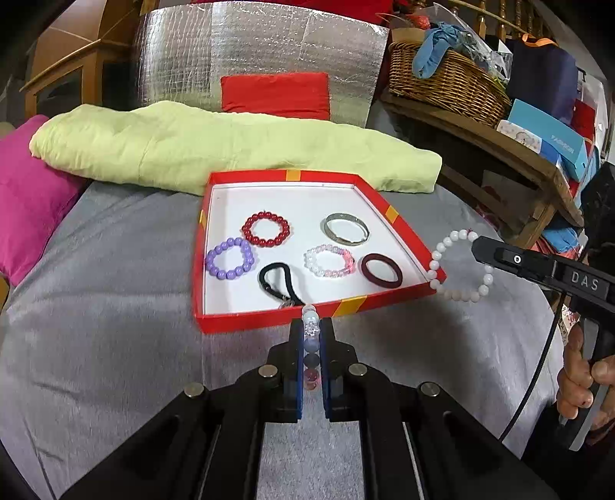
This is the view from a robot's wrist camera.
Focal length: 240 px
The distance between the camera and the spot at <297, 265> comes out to 25.6 cm.
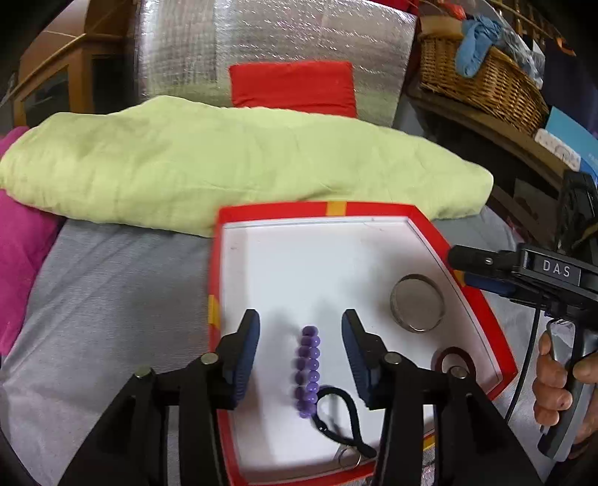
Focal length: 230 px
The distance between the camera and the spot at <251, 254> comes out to 23.6 cm.
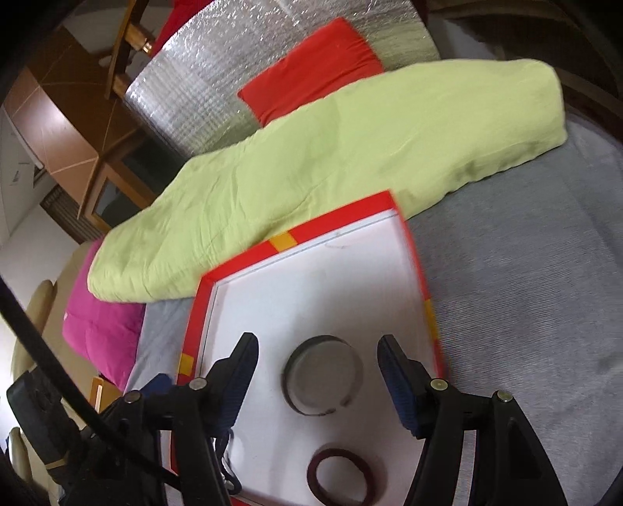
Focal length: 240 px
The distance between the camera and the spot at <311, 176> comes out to 24.5 cm.
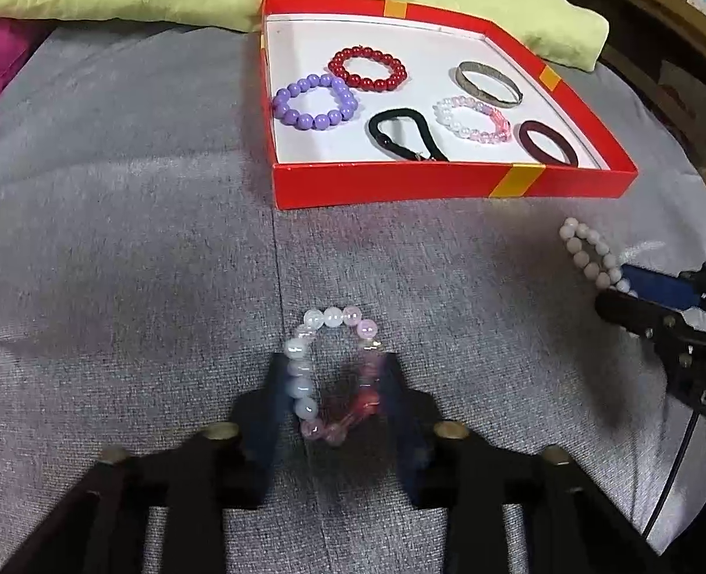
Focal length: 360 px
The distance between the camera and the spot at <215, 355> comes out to 12.7 cm.
